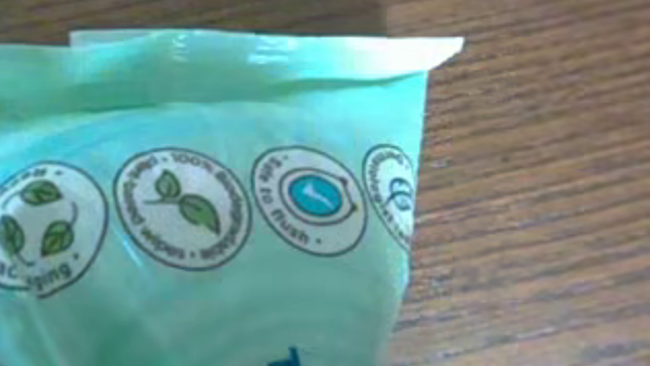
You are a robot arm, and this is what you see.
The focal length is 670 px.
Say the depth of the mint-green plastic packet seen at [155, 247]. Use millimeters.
~78 mm
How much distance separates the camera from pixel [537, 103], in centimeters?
~11.8 cm
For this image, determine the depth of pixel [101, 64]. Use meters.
~0.099 m
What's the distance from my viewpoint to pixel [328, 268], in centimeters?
~8.1 cm
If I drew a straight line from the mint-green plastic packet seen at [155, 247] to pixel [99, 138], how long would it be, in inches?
~0.7 in
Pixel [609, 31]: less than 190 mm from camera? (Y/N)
Y
